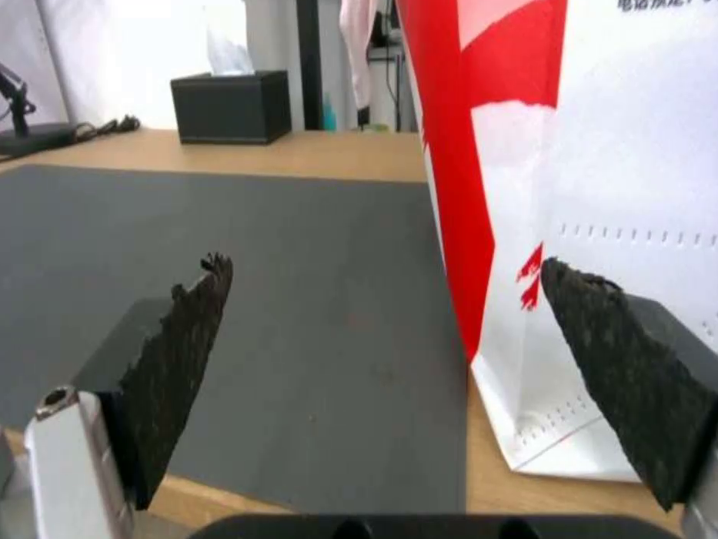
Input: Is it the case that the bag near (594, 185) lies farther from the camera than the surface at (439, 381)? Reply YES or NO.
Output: NO.
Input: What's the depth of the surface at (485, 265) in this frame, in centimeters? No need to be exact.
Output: 20 centimeters.
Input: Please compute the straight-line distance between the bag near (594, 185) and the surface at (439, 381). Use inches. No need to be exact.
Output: 5 inches.
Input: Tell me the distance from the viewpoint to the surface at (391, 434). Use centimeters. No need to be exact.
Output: 22 centimeters.
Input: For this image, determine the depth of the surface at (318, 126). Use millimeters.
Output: 977 millimeters.
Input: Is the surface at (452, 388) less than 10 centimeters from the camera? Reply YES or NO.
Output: NO.
